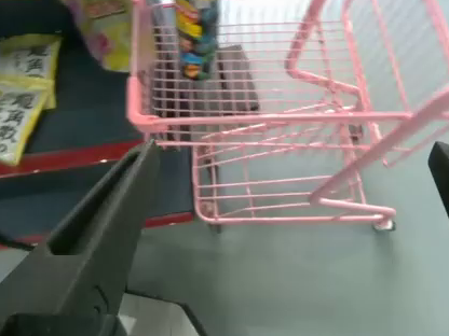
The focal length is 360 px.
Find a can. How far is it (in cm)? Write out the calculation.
Pixel: (198, 13)
Edge pixels: (176, 25), (217, 25)
Apparent span = 217 − 176 = 41 px
True span ≈ 6.3 cm
Distance from the camera = focal length × true span ÷ apparent span = 360 × 6.3 ÷ 41 = 55.3 cm
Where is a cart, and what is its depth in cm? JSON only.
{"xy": [301, 91], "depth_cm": 128.2}
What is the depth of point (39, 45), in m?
0.768
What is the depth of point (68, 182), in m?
1.081
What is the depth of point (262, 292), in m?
1.095
